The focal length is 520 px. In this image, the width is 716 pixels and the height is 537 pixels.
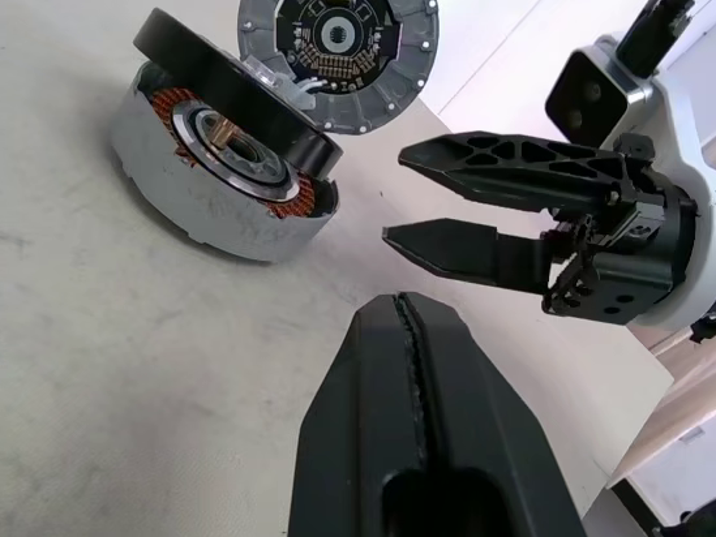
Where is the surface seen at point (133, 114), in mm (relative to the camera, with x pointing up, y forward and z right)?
(52, 170, -75)

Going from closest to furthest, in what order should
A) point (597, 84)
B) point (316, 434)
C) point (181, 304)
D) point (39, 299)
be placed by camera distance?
point (316, 434) → point (39, 299) → point (181, 304) → point (597, 84)

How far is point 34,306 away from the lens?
0.407 feet

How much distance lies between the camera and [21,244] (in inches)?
5.25

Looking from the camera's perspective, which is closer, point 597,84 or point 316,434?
point 316,434

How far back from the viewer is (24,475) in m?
0.099

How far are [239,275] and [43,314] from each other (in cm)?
7.2

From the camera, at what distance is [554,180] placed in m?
0.177

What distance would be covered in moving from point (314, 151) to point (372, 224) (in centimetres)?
12.7

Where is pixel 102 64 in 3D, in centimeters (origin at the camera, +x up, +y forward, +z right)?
(8.9, 21.7, -11.1)

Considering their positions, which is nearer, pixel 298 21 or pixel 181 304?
pixel 181 304

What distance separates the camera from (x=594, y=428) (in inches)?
12.52

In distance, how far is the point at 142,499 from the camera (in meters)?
0.111

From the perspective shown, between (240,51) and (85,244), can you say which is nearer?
(85,244)

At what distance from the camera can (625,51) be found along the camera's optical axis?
0.211m

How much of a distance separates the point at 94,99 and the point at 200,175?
7.2cm

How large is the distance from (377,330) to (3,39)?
7.71 inches

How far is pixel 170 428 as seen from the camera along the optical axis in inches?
5.03

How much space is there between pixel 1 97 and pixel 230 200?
3.27 inches

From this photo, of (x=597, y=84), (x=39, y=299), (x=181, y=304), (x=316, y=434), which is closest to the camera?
(x=316, y=434)

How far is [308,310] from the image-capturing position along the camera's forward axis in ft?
0.660

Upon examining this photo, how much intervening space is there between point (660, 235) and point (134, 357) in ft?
0.569

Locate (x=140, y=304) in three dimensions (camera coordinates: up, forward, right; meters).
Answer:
(-0.010, 0.147, -0.063)
